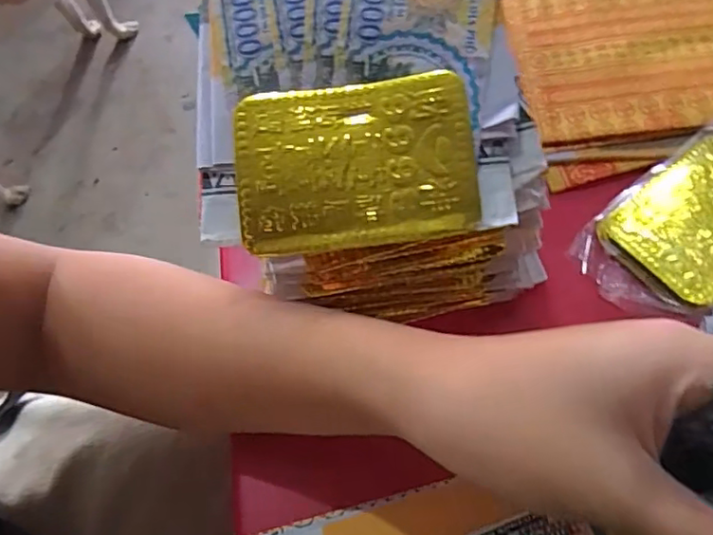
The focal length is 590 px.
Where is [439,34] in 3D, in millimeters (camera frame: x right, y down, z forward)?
(33, -93, 235)

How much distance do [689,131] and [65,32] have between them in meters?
1.34

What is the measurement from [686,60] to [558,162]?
0.357ft

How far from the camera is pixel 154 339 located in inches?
10.19

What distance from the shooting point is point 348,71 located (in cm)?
24.1

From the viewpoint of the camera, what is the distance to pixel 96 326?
10.70 inches

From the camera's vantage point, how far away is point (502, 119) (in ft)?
0.73

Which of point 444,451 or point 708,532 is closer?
point 708,532

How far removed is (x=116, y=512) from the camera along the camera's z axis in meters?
0.36

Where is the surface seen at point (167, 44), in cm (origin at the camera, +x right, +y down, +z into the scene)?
(-39.0, -46.2, 124.3)

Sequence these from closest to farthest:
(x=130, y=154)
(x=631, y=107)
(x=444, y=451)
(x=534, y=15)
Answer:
(x=444, y=451) → (x=631, y=107) → (x=534, y=15) → (x=130, y=154)

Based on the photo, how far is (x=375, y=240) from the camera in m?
0.23

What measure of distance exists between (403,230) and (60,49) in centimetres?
130.4

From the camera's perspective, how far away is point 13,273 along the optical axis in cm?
27.8

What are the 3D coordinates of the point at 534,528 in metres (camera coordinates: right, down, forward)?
(0.075, 0.110, 0.245)

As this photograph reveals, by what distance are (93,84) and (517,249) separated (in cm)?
114.9

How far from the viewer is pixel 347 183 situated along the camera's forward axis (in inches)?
9.11

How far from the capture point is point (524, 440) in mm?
165

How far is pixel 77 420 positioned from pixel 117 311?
15.1 centimetres

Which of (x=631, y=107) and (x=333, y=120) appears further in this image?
(x=631, y=107)

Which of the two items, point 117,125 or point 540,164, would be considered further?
point 117,125

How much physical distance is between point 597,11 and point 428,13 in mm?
199

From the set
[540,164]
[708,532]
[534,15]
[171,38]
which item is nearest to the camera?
[708,532]
